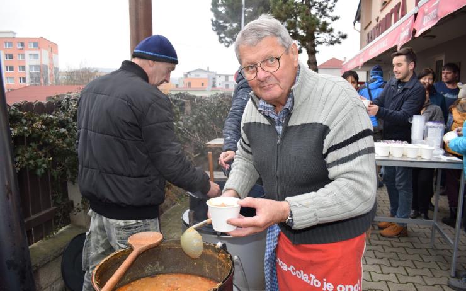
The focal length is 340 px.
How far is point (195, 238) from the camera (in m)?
1.561
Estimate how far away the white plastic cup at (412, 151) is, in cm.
372.9
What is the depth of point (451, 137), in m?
3.650
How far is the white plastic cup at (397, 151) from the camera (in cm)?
381.4
